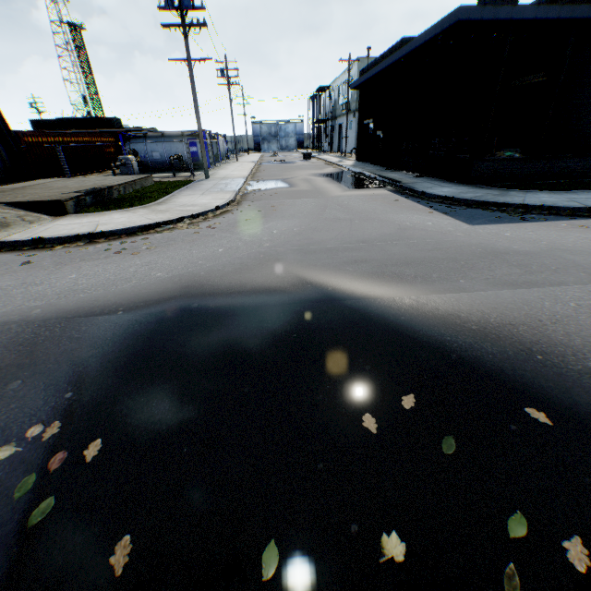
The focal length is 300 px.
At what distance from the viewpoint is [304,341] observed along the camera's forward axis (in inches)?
141

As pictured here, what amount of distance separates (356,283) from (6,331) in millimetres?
5081

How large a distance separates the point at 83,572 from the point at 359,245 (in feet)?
20.8

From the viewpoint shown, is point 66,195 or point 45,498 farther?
point 66,195

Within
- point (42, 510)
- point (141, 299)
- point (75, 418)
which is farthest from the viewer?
point (141, 299)

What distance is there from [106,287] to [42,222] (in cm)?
614

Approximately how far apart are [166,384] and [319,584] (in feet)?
6.95

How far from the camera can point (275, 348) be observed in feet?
11.4

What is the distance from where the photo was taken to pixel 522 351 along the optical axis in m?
3.29

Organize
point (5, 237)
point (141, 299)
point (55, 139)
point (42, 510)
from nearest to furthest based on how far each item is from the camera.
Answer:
point (42, 510), point (141, 299), point (5, 237), point (55, 139)

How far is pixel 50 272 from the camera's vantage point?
5852mm

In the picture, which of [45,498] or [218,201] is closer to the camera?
[45,498]

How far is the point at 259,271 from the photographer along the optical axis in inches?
220

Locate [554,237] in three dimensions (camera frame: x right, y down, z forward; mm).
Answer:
(5927, -1321, 6762)

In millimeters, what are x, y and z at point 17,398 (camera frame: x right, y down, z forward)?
(-2744, 1015, 2912)

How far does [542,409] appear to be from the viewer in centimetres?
260

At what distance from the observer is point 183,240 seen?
753cm

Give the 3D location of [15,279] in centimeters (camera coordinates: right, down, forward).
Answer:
(-533, -31, 562)

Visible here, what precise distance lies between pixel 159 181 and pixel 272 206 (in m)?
11.2

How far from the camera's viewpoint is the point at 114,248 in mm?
7098

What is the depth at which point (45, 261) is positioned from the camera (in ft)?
21.1

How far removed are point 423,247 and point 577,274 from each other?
2.55 m
